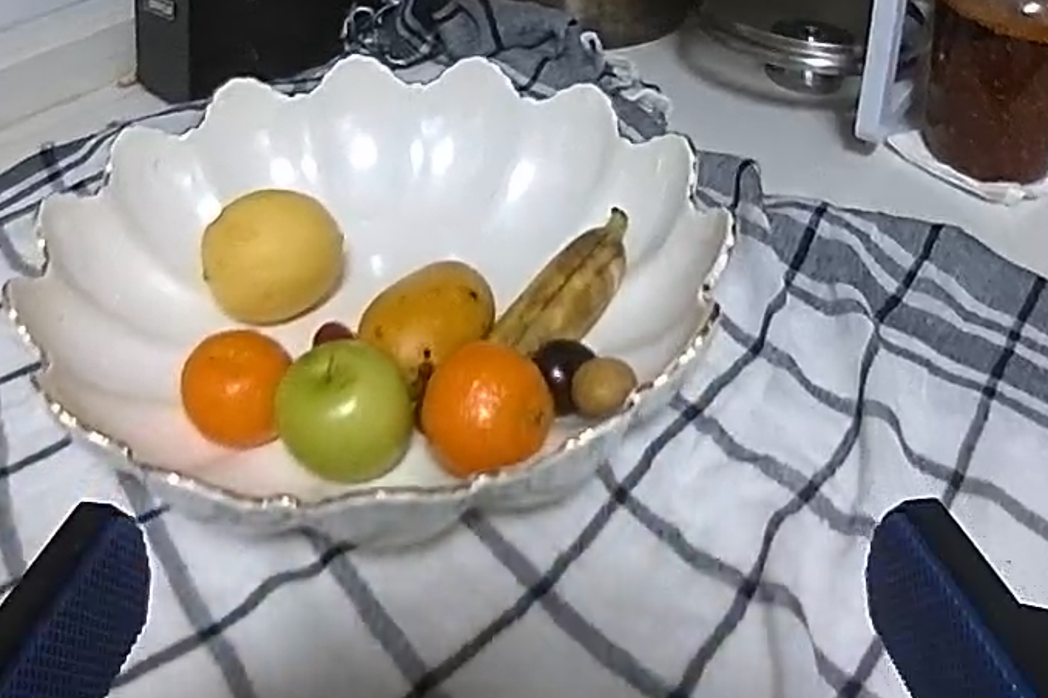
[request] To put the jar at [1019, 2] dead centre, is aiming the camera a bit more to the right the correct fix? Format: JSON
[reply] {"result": "yes"}
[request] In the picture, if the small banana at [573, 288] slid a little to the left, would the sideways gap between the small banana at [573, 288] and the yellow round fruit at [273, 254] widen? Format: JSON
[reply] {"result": "no"}
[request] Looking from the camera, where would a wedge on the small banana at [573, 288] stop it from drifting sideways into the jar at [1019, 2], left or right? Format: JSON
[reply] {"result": "right"}
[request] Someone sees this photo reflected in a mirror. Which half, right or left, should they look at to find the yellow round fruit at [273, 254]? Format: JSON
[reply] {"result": "right"}
